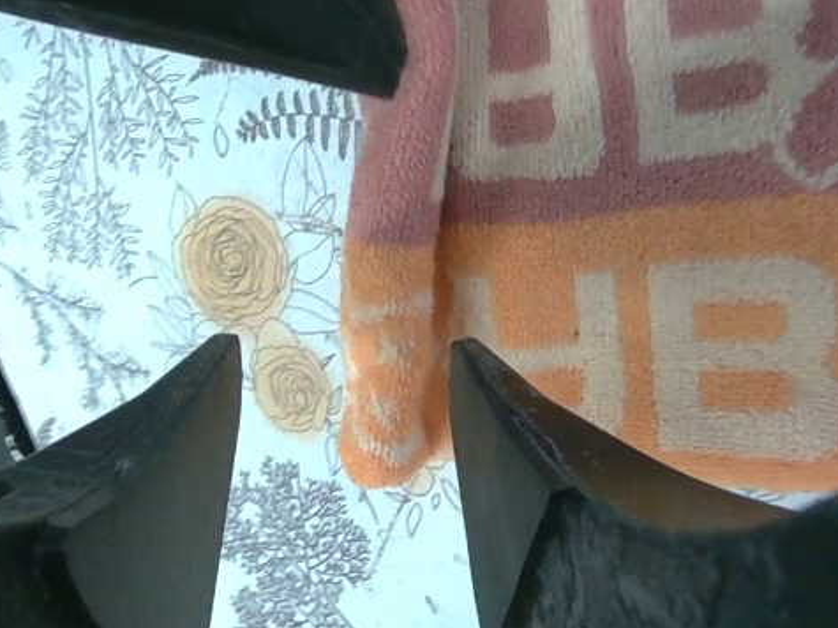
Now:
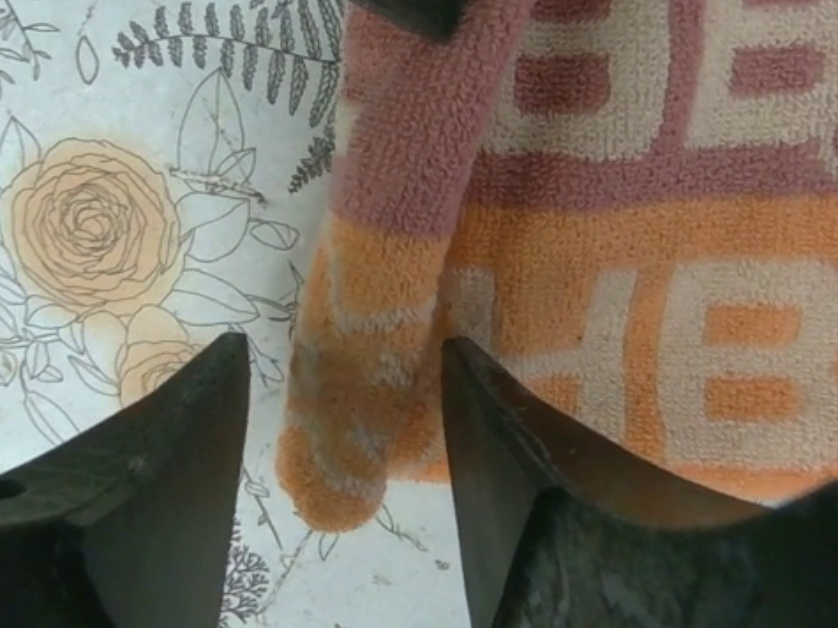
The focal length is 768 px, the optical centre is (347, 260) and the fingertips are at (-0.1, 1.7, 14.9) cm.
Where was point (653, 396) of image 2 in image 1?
[649, 387]
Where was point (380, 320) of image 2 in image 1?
[373, 312]
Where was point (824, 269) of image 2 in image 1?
[801, 264]
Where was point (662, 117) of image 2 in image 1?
[605, 138]
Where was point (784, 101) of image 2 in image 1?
[731, 113]
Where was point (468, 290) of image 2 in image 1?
[471, 294]
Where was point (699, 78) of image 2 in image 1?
[636, 102]
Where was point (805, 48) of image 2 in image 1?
[744, 64]
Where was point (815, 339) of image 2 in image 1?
[804, 333]
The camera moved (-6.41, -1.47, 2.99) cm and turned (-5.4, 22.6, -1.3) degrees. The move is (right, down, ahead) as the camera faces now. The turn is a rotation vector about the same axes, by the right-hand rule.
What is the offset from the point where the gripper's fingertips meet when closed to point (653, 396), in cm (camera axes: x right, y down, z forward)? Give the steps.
In image 1: (649, 387)
Lens distortion: small
With the camera's turn undone = (649, 387) rotated by (5.4, -22.6, 1.3) degrees = (328, 310)
Disparity in x = 328 − 653 = -325 px
Pixels from centre = 328 − 347 = -19 px
Depth = (focal length × move right − pixels from centre × move ahead) ÷ disparity = (768 × (-6.41) − (-19) × 2.99) ÷ (-325) = (-4922.88 − (-56.81)) ÷ (-325) = -4866.07 ÷ (-325) = 15.0 cm
Right of the camera = (x − centre x) × depth ÷ focal length = (653 − 347) × 15.0 ÷ 768 = 6.0 cm
Down from the camera = (y − centre y) × depth ÷ focal length = (396 − 260) × 15.0 ÷ 768 = 2.7 cm
Offset = (right, down, depth) − fingertips = (6.0, 2.7, 15.0) − (-0.1, 1.7, 14.9) = (6.1, 1.0, 0.1) cm
Would closing now pinch that exact spot? no
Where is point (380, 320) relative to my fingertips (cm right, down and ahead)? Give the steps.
In image 1: (373, 312)
Lens distortion: small
With the camera's turn undone = (373, 312) rotated by (5.4, -22.6, 1.3) degrees = (57, 237)
Disparity in x = 57 − 380 = -323 px
Pixels from centre = 57 − 347 = -290 px
Depth = (focal length × move right − pixels from centre × move ahead) ÷ disparity = (768 × (-6.41) − (-290) × 2.99) ÷ (-323) = (-4922.88 − (-867.1)) ÷ (-323) = -4055.78 ÷ (-323) = 12.6 cm
Right of the camera = (x − centre x) × depth ÷ focal length = (380 − 347) × 12.6 ÷ 768 = 0.5 cm
Down from the camera = (y − centre y) × depth ÷ focal length = (320 − 260) × 12.6 ÷ 768 = 1.0 cm
Offset = (right, down, depth) − fingertips = (0.5, 1.0, 12.6) − (-0.1, 1.7, 14.9) = (0.6, -0.7, -2.3) cm
Would closing now pinch that exact spot? no
